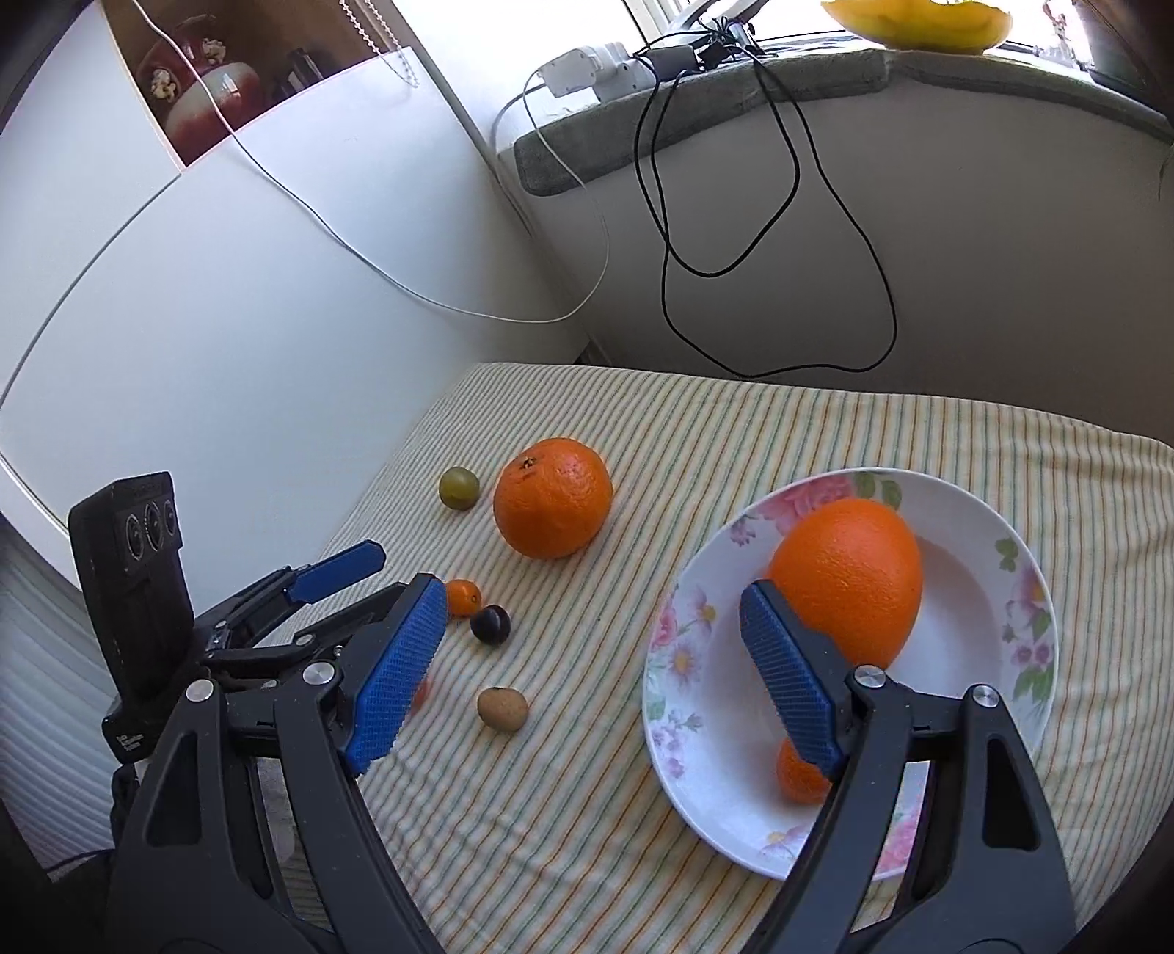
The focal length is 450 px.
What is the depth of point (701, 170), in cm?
34.9
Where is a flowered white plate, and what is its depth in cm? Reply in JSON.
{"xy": [731, 746], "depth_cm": 15.0}
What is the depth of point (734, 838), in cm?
11.3
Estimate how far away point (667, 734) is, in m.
0.153
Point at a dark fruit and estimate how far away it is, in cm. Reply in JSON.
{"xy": [491, 624], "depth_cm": 24.6}
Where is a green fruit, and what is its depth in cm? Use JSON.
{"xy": [458, 485], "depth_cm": 33.4}
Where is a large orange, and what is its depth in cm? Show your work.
Location: (552, 498)
Opposite edges: (499, 529), (606, 469)
Apparent size = √((606 - 499)² + (529 - 469)²) = 123 px
True size ≈ 7.1 cm
Depth = focal length · true size / apparent size = 450 · 7.1 / 123 = 26.0 cm
